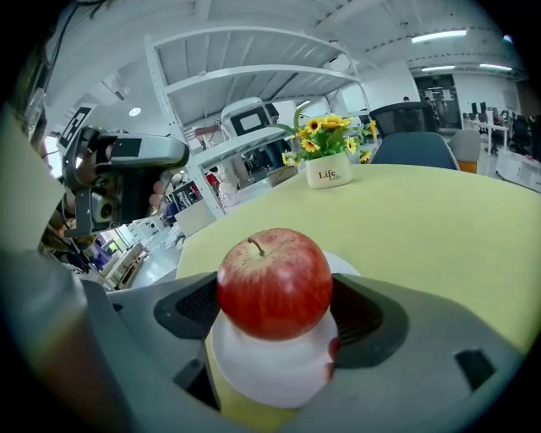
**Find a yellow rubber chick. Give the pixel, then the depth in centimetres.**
I can't see the yellow rubber chick here.

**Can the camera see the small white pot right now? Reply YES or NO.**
YES

